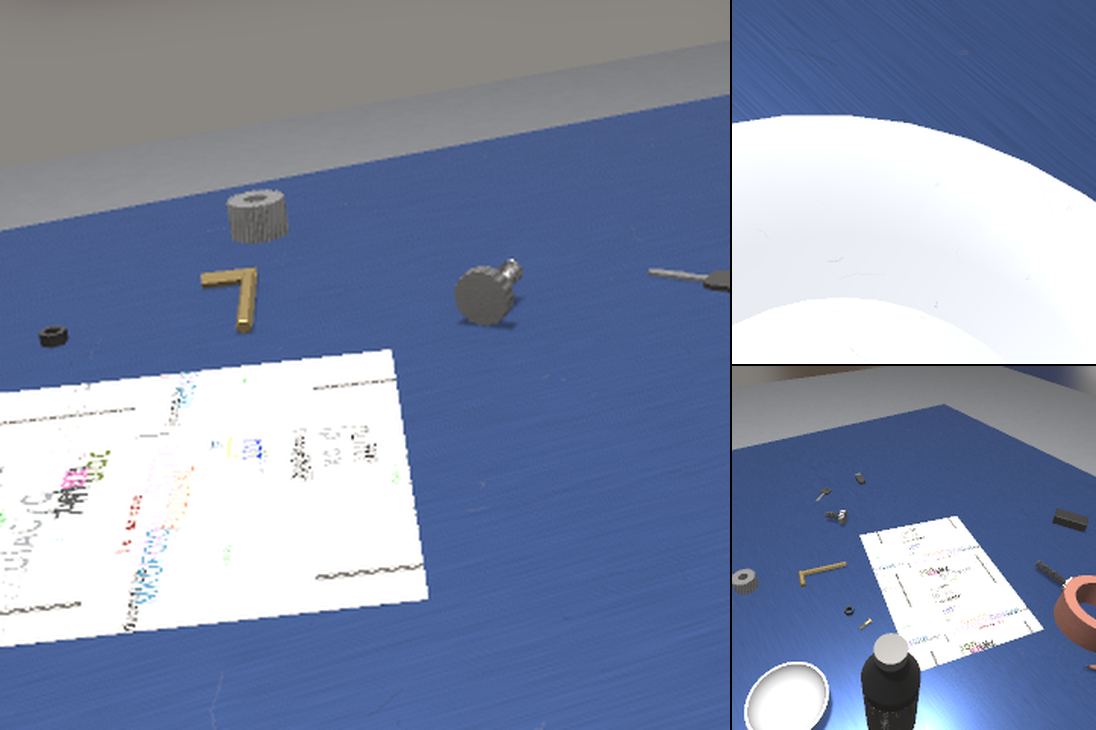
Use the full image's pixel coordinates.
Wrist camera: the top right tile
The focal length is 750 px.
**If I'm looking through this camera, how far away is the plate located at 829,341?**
Approximately 15.8 cm.

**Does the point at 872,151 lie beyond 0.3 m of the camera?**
no

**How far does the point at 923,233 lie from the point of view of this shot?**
The depth is 17.1 cm.

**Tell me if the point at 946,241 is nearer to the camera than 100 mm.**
no

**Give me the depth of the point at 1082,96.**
Depth: 23.0 cm.

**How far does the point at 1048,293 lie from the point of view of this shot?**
17.0 cm.

